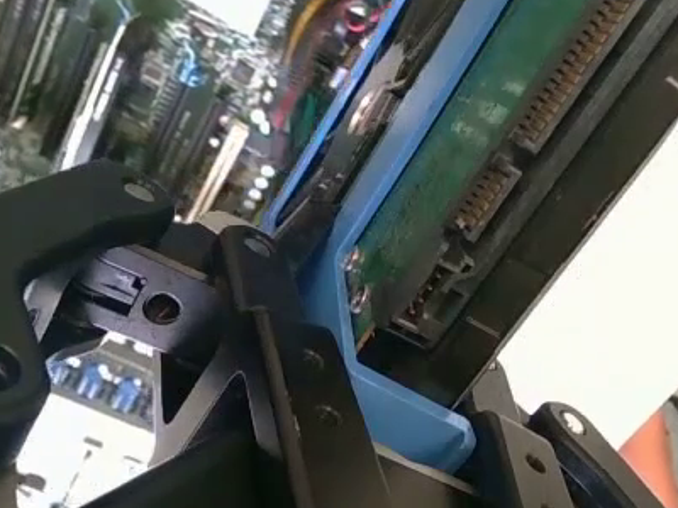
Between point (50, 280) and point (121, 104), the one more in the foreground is point (50, 280).
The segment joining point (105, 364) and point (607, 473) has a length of 12.7 in.
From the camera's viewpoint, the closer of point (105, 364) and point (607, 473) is point (607, 473).
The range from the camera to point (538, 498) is 3.6 in.
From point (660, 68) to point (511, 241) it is 1.3 in.
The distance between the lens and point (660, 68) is 4.0 in.
